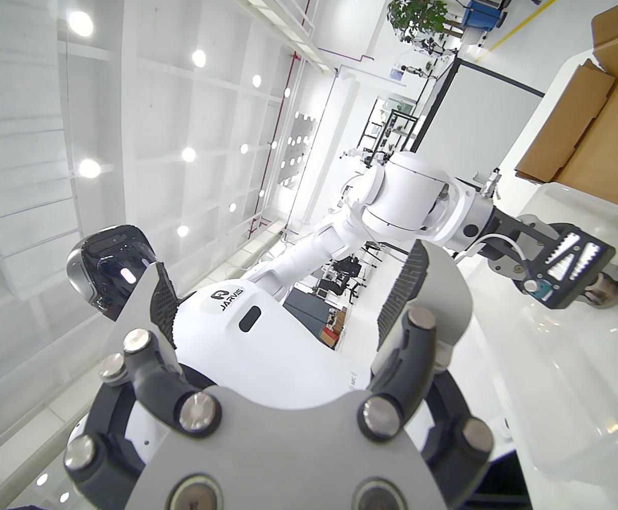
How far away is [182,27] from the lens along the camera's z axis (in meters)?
3.36

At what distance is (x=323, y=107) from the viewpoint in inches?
245.40

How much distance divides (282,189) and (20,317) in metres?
6.05

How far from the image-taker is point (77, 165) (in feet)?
10.23

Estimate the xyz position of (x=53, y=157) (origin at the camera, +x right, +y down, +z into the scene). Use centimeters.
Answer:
(-342.5, -130.4, 284.5)

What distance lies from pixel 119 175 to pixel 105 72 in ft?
4.68

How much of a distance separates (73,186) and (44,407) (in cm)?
436.2

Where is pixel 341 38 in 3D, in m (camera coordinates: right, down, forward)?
(0.751, -5.156, 5.528)

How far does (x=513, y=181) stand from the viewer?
0.58 meters

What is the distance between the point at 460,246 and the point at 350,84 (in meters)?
7.00

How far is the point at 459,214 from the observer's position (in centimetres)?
27.7

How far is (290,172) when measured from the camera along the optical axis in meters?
6.92

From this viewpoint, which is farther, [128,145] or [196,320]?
[128,145]

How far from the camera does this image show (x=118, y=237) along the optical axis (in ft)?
1.63

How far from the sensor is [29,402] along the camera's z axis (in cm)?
387.3

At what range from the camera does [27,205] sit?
2.81 metres

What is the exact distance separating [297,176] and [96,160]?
4.60 m

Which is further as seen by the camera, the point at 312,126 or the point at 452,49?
the point at 312,126

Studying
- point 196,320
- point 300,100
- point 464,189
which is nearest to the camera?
point 464,189

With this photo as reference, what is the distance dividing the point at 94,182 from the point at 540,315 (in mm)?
4997

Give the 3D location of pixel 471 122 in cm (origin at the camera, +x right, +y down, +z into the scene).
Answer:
(57.8, -47.4, 86.1)

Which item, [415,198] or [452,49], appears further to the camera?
[452,49]

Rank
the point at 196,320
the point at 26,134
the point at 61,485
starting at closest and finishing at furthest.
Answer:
1. the point at 196,320
2. the point at 26,134
3. the point at 61,485
